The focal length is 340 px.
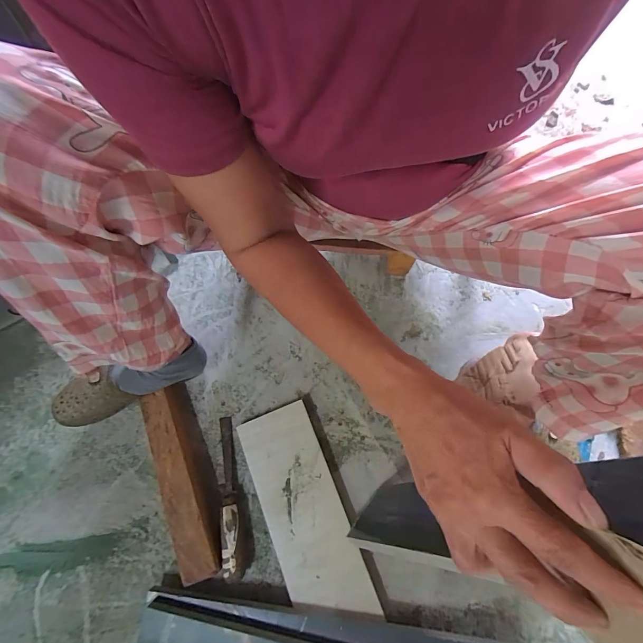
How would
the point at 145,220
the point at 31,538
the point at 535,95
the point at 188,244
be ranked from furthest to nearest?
the point at 31,538 → the point at 188,244 → the point at 145,220 → the point at 535,95

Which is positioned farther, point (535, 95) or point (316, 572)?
point (316, 572)

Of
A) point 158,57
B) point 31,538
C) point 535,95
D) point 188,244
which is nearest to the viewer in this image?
point 158,57

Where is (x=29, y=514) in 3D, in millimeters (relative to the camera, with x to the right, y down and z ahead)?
(-483, 320, 556)

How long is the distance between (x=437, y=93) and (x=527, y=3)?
0.050 m

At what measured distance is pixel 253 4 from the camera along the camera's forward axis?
158mm

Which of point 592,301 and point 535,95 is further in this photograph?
point 592,301

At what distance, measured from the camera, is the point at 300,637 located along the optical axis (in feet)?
1.519

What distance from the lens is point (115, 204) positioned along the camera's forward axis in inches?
10.42

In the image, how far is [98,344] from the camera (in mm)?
375

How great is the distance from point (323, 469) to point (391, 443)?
122 mm

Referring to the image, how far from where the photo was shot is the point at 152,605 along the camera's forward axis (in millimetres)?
478

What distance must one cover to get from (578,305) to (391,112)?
0.906ft

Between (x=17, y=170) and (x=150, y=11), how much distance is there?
14.5 centimetres

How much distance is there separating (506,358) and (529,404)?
0.195 feet

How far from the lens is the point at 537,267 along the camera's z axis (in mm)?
321

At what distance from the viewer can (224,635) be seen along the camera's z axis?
458mm

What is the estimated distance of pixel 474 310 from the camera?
0.628 metres

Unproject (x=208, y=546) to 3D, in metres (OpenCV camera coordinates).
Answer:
(-0.168, 0.334, 0.499)

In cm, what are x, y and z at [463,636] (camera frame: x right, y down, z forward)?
(19.6, 43.6, 46.5)

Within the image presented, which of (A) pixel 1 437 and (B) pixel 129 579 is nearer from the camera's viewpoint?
(B) pixel 129 579

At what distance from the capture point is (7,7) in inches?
16.74

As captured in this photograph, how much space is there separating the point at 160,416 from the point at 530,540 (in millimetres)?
535
